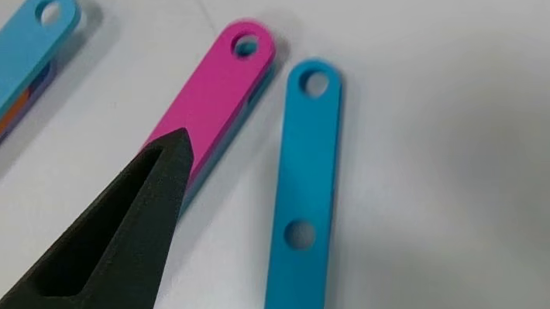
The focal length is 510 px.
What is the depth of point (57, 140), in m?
0.18
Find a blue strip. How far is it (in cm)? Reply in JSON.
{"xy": [309, 139], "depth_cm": 16.5}
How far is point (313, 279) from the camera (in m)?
0.16
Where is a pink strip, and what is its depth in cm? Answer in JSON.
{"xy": [227, 77], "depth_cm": 16.6}
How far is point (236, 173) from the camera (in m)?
0.17
